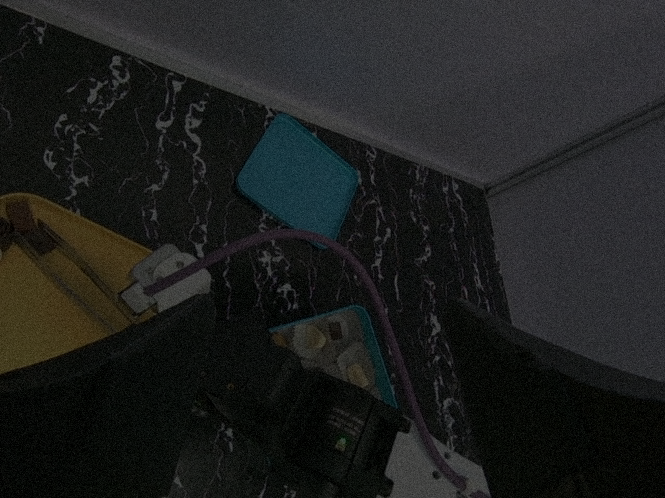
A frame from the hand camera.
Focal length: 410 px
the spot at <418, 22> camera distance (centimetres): 58.2
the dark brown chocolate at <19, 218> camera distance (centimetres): 41.7
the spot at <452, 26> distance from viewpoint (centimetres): 59.4
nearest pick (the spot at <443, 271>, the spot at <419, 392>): spot at <419, 392>
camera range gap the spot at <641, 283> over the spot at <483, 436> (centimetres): 64.8
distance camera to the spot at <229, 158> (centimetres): 60.8
